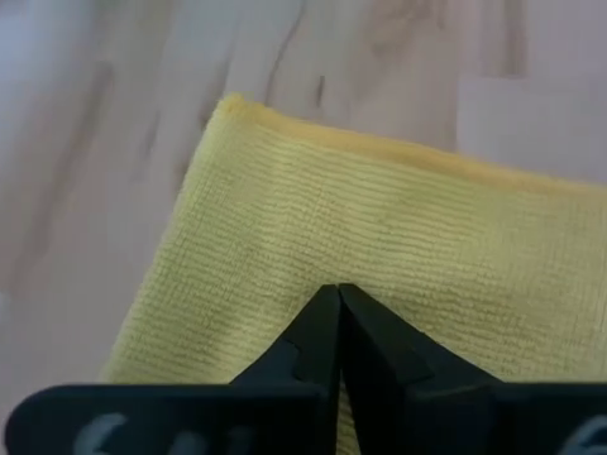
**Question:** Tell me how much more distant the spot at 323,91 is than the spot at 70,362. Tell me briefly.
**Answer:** 21 mm more distance.

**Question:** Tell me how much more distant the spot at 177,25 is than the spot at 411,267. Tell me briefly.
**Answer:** 42 mm more distance.

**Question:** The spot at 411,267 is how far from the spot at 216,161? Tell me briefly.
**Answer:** Around 62 mm, point to point.

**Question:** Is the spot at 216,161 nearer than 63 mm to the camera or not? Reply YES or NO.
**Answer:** NO

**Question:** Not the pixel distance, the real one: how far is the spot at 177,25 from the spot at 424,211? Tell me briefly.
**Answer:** approx 108 mm

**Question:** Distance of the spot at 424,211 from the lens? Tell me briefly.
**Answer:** About 108 mm from the camera.

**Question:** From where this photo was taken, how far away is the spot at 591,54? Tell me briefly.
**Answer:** I'd estimate 123 mm.

